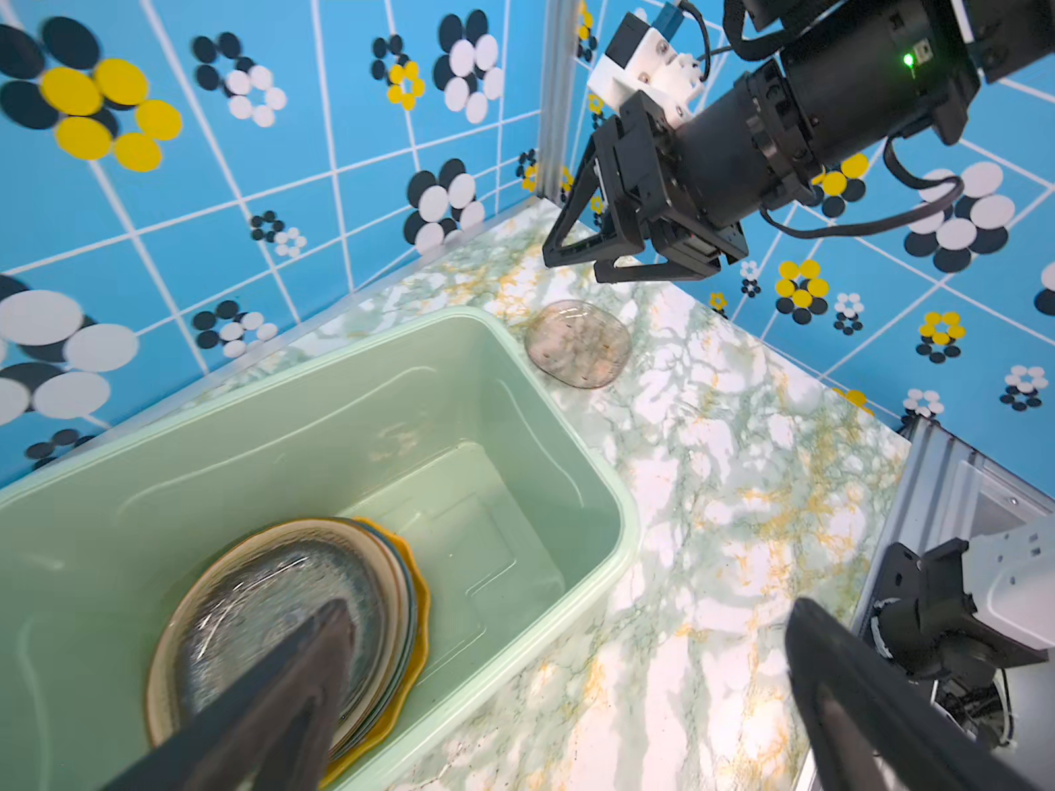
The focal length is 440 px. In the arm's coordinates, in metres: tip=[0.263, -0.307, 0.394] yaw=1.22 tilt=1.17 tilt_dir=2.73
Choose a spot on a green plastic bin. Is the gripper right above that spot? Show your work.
Green plastic bin: at (414, 432)
Going straight down, the gripper lands at: (500, 732)
Gap right in the image ≈ -0.111 m
Gap up in the image ≈ 0.232 m
Image right, in the arm's axes = (cos(yaw), sin(yaw)) = (cos(1.22), sin(1.22)) = (0.344, 0.939)
Image up, in the arm's axes = (-sin(yaw), cos(yaw)) = (-0.939, 0.344)
Move = gap right · image right + gap up · image up = -0.111 · (0.344, 0.939) + 0.232 · (-0.939, 0.344) = (-0.256, -0.024) m
Goal = tip + move = (0.263, -0.307) + (-0.256, -0.024) = (0.007, -0.331) m
Length of the move = √((-0.256)² + (-0.024)²) = 0.257 m
Lined up (within 0.02 m)? 0.257 ≥ 0.02, so no
